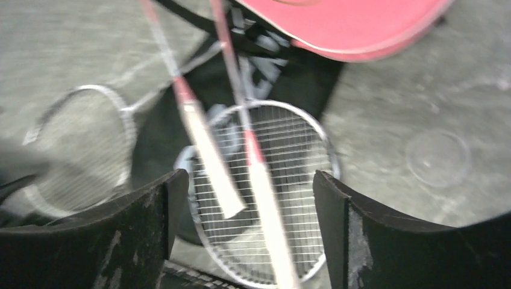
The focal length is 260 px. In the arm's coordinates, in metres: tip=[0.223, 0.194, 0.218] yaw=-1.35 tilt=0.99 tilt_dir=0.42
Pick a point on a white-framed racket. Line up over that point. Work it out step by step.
White-framed racket: pixel (265, 198)
Spot straight below the gripper: (299, 171)
Offset right in the image: about -0.037 m
Offset up in the image: about -0.034 m
Image right, in the arm's axes = (cos(yaw), sin(yaw)) = (cos(-1.35), sin(-1.35)) = (0.219, -0.976)
Image up, in the arm's axes = (-sin(yaw), cos(yaw)) = (0.976, 0.219)
Move = offset right * image right + offset up * image up = -0.037 * (0.219, -0.976) + (-0.034) * (0.976, 0.219) = (-0.041, 0.029) m
Goal = tip + move = (0.223, 0.194) + (-0.041, 0.029) = (0.182, 0.223) m
Distance to move = sqrt((-0.041)^2 + 0.029^2) = 0.050 m
Lined up before the move (within 0.02 m)? 0.050 >= 0.02, so no
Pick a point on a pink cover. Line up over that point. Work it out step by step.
Pink cover: pixel (349, 24)
Spot straight below the gripper: (299, 171)
Offset right in the image: about 0.065 m
Offset up in the image: about 0.163 m
Image right, in the arm's axes = (cos(yaw), sin(yaw)) = (cos(-1.35), sin(-1.35)) = (0.219, -0.976)
Image up, in the arm's axes = (-sin(yaw), cos(yaw)) = (0.976, 0.219)
Move = offset right * image right + offset up * image up = 0.065 * (0.219, -0.976) + 0.163 * (0.976, 0.219) = (0.173, -0.028) m
Goal = tip + move = (0.223, 0.194) + (0.173, -0.028) = (0.396, 0.166) m
Distance to move = sqrt(0.173^2 + (-0.028)^2) = 0.175 m
Lined up before the move (within 0.02 m)? 0.175 >= 0.02, so no
